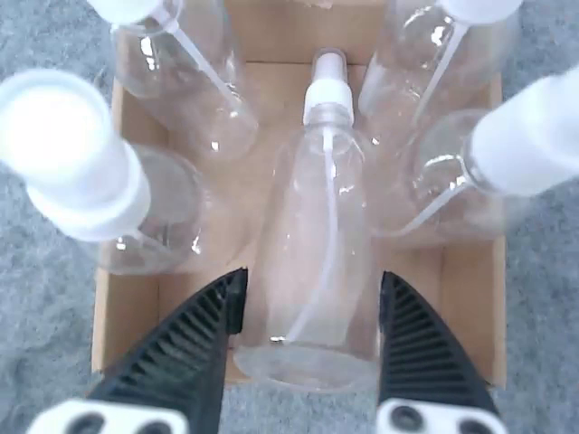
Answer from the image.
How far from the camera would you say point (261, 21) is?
approx. 20.8 centimeters
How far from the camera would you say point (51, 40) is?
approx. 27.4 centimeters
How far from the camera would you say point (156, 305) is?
approx. 21.9 centimeters
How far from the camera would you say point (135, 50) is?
approx. 14.4 centimeters
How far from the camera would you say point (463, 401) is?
approx. 8.2 centimeters
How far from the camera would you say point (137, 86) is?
approx. 16.0 centimeters
